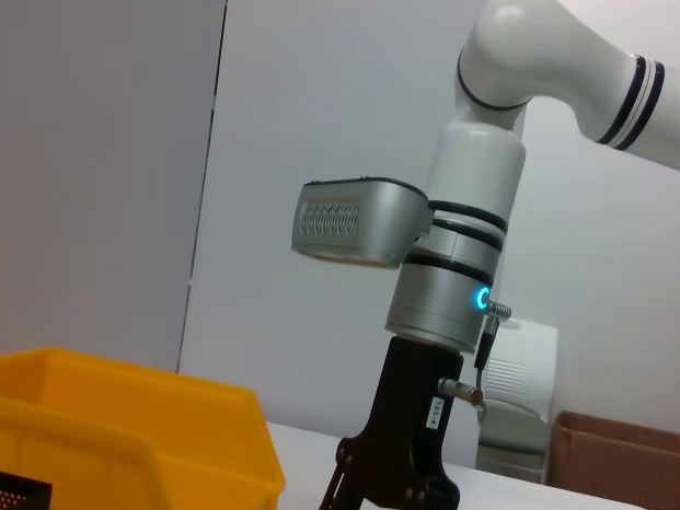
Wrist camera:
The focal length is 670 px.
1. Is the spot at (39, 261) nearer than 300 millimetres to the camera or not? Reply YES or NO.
NO
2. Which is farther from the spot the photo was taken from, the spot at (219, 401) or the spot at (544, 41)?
the spot at (219, 401)
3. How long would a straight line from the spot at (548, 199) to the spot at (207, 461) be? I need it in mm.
approximately 2725 millimetres
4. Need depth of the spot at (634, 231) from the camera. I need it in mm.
approximately 2920 millimetres
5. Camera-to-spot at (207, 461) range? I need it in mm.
approximately 492 millimetres
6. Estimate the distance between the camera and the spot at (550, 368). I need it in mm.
approximately 2916 millimetres
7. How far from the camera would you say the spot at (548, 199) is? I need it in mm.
approximately 2987 millimetres
